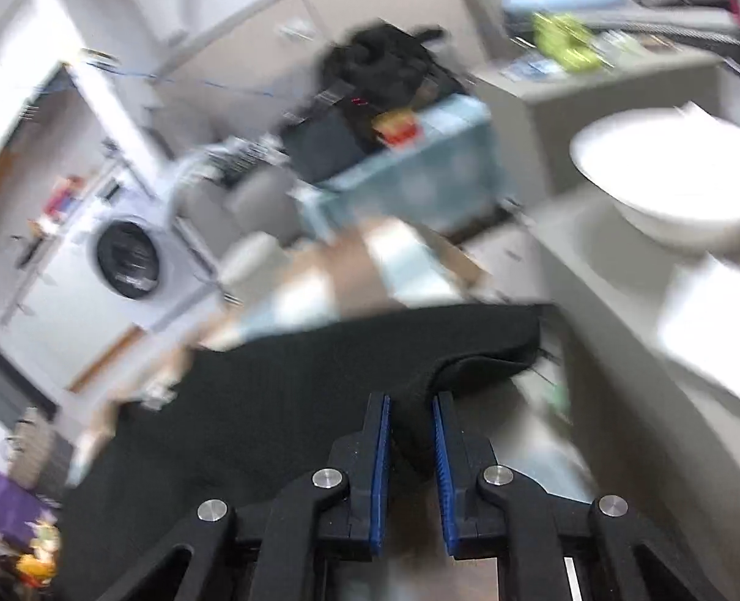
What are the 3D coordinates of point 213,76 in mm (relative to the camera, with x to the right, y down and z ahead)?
(-1208, -1672, 2288)

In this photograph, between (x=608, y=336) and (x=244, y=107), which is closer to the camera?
(x=608, y=336)

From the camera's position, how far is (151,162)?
1810 millimetres

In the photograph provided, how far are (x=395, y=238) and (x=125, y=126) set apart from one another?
2.102m

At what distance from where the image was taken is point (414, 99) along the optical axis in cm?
110.3

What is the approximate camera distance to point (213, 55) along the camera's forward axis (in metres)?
2.212

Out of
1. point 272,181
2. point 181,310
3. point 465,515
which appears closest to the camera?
point 465,515

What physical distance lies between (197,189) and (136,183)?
1.838 ft

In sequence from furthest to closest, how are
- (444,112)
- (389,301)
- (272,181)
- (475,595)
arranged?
(272,181)
(444,112)
(389,301)
(475,595)

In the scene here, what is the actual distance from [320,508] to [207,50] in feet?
10.220

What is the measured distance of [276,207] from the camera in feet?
5.866

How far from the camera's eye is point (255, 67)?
2336 mm

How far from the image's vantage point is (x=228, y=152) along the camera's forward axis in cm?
178.4

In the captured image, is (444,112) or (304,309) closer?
(304,309)

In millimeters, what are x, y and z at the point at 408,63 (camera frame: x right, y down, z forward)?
(143, -1026, 1392)

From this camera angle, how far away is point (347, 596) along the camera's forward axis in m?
0.174

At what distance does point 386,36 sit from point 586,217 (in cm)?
223.8

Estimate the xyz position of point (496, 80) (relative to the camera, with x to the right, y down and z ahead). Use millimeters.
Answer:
(239, -442, 626)

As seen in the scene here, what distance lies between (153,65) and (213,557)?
127.29 inches

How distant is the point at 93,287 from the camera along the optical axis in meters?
2.181

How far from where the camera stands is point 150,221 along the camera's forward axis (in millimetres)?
1938

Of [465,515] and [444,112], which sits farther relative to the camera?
[444,112]

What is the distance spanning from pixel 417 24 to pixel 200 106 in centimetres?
176.2
